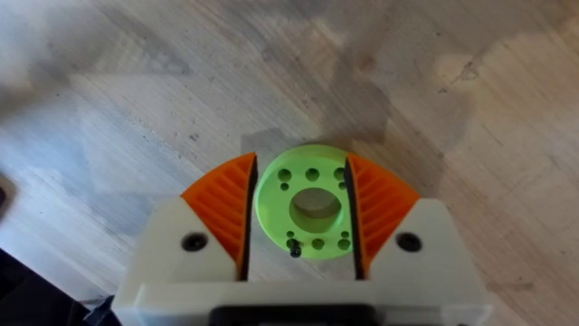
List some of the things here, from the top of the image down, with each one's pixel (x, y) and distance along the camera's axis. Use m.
- black screw: [192, 242], 0.114 m
- black screw: [409, 242], 0.114 m
- black screw: [295, 248], 0.245 m

